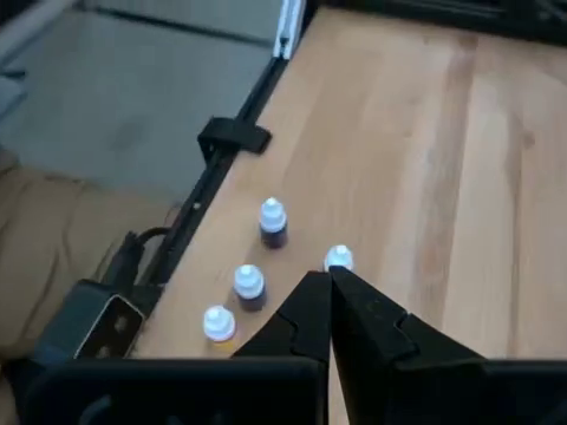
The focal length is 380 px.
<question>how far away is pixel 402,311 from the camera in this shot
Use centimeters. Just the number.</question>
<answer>7.6</answer>
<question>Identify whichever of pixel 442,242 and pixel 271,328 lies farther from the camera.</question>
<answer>pixel 442,242</answer>
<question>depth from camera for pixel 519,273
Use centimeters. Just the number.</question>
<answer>26.1</answer>
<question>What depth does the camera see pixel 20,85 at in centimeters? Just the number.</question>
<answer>150.1</answer>
